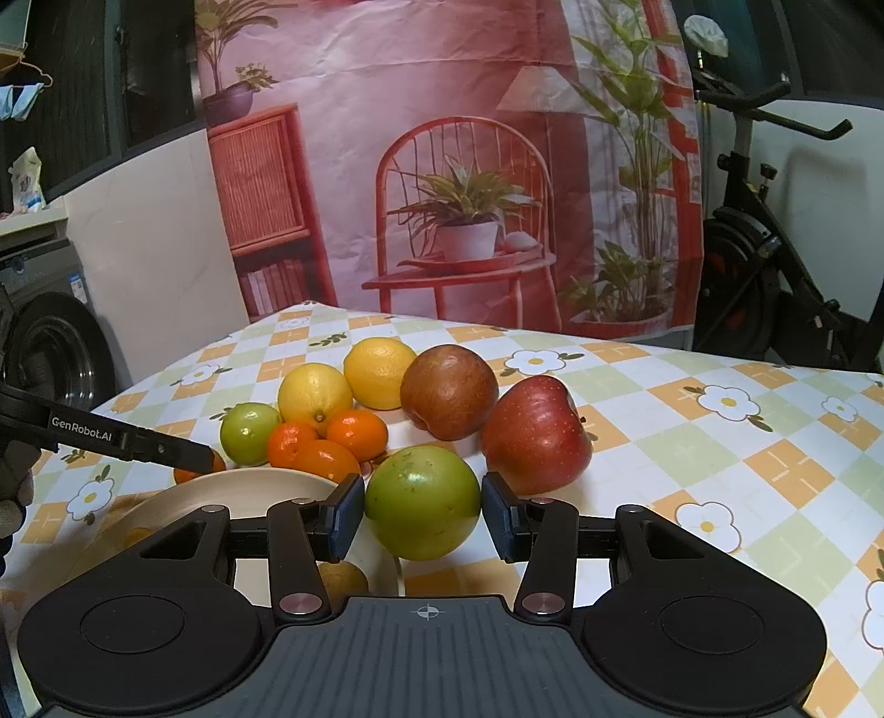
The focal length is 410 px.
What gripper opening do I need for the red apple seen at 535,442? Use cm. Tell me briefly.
5.3 centimeters, roughly.
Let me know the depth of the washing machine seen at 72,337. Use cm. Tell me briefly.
About 92.0 centimeters from the camera.
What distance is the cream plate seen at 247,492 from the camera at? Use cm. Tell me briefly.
Somewhere near 22.9 centimeters.
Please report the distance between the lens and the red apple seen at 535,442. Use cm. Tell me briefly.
19.4 centimeters, roughly.
